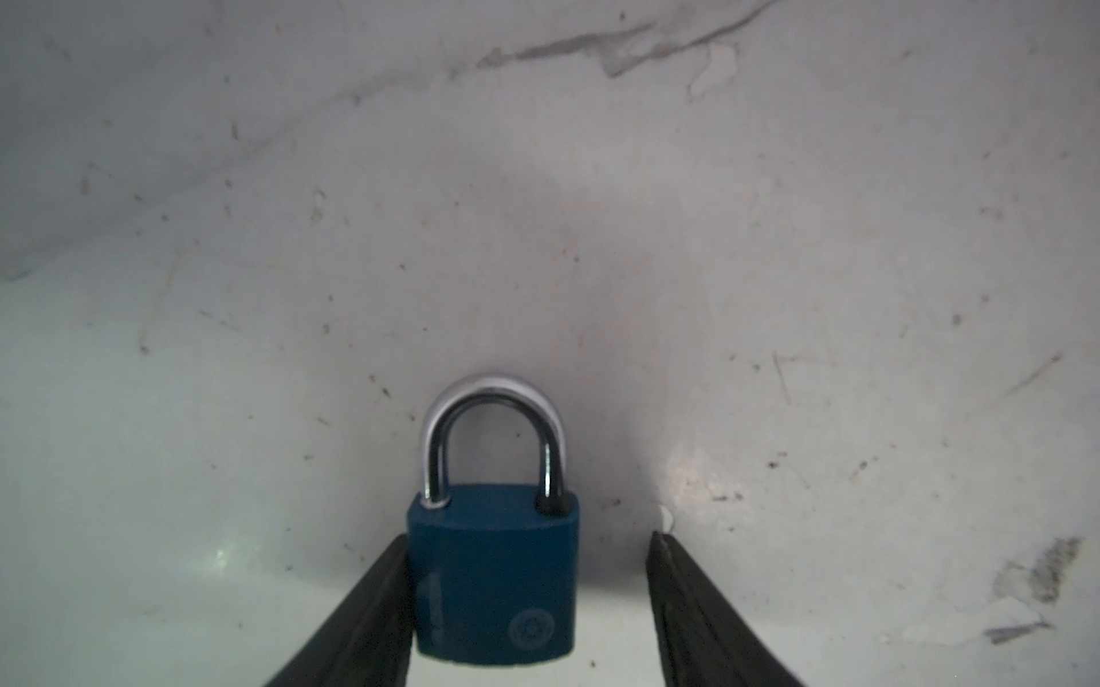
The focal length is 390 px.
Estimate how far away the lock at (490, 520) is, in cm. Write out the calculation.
Real size ≈ 3.5 cm
Opposite edges: (407, 520), (578, 520)
Apparent size = 578 - 407 = 171 px
Distance = focal length · real size / apparent size = 390 · 3.5 / 171 = 8.0 cm
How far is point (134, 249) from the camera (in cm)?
8.2
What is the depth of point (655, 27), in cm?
7.2
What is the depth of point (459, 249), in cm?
8.1
